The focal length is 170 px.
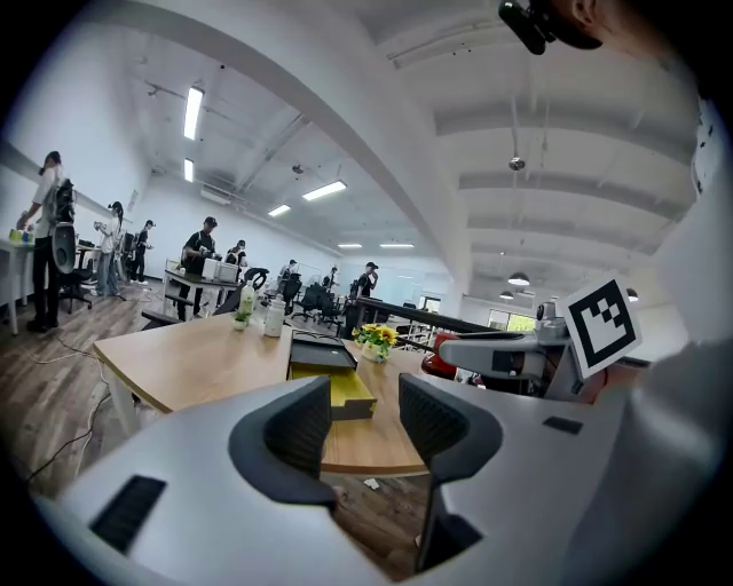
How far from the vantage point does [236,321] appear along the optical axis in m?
0.646

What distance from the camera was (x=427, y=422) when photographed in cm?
6.9

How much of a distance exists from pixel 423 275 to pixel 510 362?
5223mm

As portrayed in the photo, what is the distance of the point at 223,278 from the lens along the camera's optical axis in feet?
6.245

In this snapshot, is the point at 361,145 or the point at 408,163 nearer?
the point at 361,145

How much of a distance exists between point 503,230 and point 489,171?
5.943 ft

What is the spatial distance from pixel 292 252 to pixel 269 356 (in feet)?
18.630

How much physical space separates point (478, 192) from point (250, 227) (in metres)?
6.077

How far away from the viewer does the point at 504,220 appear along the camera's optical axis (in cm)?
345.8

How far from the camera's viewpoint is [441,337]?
19.6 centimetres

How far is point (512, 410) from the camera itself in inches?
1.79

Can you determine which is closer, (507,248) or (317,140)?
(317,140)

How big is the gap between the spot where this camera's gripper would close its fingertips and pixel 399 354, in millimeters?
918

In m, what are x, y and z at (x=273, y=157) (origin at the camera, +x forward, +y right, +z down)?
(2.792, -1.962, -2.840)

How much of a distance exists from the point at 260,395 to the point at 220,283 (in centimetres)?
250.0

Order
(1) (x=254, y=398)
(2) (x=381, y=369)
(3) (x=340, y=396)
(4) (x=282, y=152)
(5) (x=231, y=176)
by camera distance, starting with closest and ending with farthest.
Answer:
(1) (x=254, y=398)
(3) (x=340, y=396)
(2) (x=381, y=369)
(4) (x=282, y=152)
(5) (x=231, y=176)

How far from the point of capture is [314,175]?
348.2 centimetres

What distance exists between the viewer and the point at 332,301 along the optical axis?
4.573 m

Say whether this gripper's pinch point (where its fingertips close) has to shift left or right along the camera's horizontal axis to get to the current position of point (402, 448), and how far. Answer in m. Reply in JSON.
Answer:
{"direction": "right", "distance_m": 0.063}

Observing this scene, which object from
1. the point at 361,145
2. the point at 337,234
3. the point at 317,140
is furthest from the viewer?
the point at 337,234

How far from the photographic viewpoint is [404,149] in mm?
1495

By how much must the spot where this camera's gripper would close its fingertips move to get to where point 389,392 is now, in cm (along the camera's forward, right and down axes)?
(39.5, 6.4, 26.3)

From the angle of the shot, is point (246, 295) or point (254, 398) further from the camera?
point (246, 295)

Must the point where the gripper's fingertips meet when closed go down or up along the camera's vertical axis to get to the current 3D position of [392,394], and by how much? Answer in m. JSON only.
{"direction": "down", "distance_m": 0.264}

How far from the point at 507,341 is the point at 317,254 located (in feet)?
20.922

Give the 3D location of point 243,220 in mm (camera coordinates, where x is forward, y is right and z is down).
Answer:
(4348, -3743, -2207)

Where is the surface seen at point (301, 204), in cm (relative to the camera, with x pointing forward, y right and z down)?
(481.5, -202.3, -275.3)
